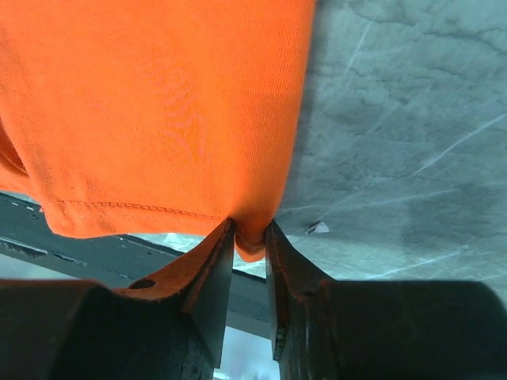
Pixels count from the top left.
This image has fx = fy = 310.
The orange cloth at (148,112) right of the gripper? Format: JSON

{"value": false}

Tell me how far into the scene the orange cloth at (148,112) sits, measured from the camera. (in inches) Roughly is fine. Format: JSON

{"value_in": 4}

